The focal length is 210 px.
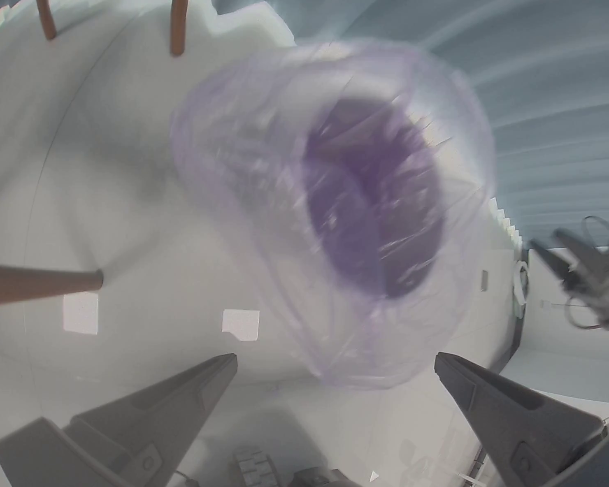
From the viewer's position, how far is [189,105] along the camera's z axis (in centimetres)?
32.2

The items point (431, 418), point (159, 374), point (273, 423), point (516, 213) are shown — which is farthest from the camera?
point (516, 213)

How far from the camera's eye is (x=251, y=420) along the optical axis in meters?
0.339

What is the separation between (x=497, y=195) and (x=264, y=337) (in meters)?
1.339

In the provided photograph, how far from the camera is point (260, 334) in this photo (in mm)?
367

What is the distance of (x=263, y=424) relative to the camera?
349 millimetres

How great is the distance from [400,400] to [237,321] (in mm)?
610

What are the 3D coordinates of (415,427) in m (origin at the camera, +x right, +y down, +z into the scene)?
(0.417, 0.731, 0.596)

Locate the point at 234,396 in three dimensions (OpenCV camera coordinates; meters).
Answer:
(-0.135, 0.275, 0.331)

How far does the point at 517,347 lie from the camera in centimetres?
132.8

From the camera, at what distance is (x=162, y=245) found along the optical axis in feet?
1.000

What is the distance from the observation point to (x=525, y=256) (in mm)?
1530

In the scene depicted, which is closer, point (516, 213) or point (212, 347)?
point (212, 347)

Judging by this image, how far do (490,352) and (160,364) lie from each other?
1781 millimetres

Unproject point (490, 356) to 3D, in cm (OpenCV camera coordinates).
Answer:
(129.0, 79.8, 103.7)

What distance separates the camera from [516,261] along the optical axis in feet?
4.763

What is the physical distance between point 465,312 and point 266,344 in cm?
90.0

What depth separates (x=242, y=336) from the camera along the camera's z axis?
1.155 ft

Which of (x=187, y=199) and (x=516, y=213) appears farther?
(x=516, y=213)

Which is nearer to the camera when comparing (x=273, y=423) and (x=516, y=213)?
(x=273, y=423)

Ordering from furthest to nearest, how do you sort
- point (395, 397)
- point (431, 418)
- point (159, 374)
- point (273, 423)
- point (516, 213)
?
point (516, 213) > point (431, 418) > point (395, 397) > point (273, 423) > point (159, 374)

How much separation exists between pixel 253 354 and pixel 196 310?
0.128 m

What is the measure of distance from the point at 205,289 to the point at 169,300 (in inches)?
2.39
